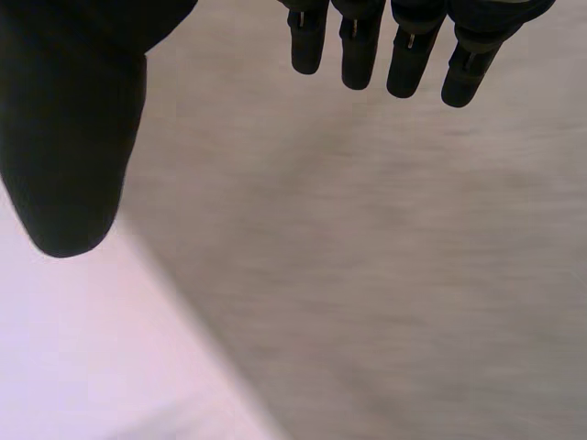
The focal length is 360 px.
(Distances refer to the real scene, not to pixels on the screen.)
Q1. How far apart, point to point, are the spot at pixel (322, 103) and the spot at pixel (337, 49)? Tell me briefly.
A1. Looks like 4.7in.

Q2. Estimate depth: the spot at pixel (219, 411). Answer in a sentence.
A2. The spot at pixel (219, 411) sits about 18.7in away.

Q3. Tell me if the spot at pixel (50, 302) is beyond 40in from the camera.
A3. No

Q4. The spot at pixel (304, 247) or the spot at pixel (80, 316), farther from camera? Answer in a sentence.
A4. The spot at pixel (304, 247) is the farther one.

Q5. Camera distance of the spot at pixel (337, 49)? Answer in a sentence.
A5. I'd estimate 28.1in.

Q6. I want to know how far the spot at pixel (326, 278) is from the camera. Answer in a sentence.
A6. It's 24.7in away.

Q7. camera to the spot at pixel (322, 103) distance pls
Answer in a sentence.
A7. It's roughly 27.5in from the lens.

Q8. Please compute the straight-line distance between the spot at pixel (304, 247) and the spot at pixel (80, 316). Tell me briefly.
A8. Roughly 14.2in.

